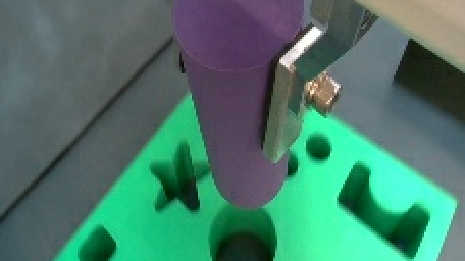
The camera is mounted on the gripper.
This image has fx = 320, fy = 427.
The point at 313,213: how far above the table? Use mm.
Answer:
roughly 48 millimeters
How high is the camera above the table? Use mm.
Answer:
roughly 282 millimeters
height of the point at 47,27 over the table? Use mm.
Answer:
roughly 73 millimeters
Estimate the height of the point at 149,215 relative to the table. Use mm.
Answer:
roughly 49 millimeters
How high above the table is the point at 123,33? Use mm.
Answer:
roughly 34 millimeters
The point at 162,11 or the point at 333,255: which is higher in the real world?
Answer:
the point at 333,255
